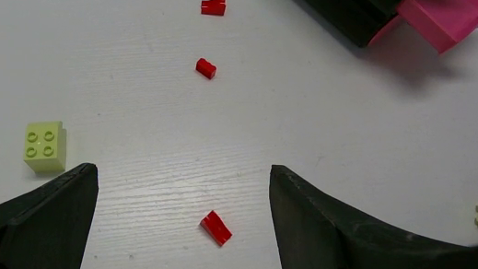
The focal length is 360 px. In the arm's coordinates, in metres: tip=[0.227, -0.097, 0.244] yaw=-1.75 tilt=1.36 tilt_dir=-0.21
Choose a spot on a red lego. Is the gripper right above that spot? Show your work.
Red lego: at (213, 224)
Going straight down, the gripper lands at: (159, 256)
Offset right in the image: about 0.053 m
Offset up in the image: about 0.030 m
Image right, in the arm's axes = (cos(yaw), sin(yaw)) = (cos(-1.75), sin(-1.75)) = (-0.178, -0.984)
Image up, in the arm's axes = (-sin(yaw), cos(yaw)) = (0.984, -0.178)
Move = offset right * image right + offset up * image up = 0.053 * (-0.178, -0.984) + 0.030 * (0.984, -0.178) = (0.020, -0.057) m
Target = tip + move = (0.227, -0.097) + (0.020, -0.057) = (0.247, -0.154) m
Distance to move = sqrt(0.020^2 + (-0.057)^2) = 0.060 m
Lined up (within 0.02 m)? 0.060 >= 0.02, so no
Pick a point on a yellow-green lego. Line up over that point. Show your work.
Yellow-green lego: at (45, 148)
Going straight down, the gripper lands at: (159, 256)
Offset right in the image: about -0.117 m
Offset up in the image: about 0.092 m
Image right, in the arm's axes = (cos(yaw), sin(yaw)) = (cos(-1.75), sin(-1.75)) = (-0.178, -0.984)
Image up, in the arm's axes = (-sin(yaw), cos(yaw)) = (0.984, -0.178)
Move = offset right * image right + offset up * image up = -0.117 * (-0.178, -0.984) + 0.092 * (0.984, -0.178) = (0.111, 0.099) m
Target = tip + move = (0.227, -0.097) + (0.111, 0.099) = (0.338, 0.002) m
Distance to move = sqrt(0.111^2 + 0.099^2) = 0.149 m
Lined up to begin with (within 0.02 m)? 0.149 >= 0.02, so no
